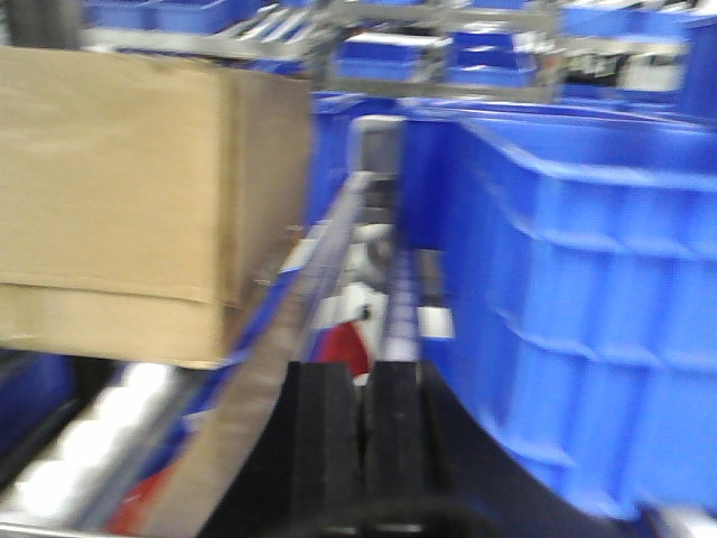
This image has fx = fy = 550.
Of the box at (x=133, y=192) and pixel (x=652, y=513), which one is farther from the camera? box at (x=133, y=192)
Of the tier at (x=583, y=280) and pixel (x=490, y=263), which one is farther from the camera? pixel (x=490, y=263)
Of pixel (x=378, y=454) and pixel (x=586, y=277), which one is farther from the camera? pixel (x=586, y=277)
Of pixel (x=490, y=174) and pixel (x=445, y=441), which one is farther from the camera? pixel (x=490, y=174)
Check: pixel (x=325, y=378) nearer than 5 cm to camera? no
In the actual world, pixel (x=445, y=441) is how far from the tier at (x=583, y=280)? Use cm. 18.6
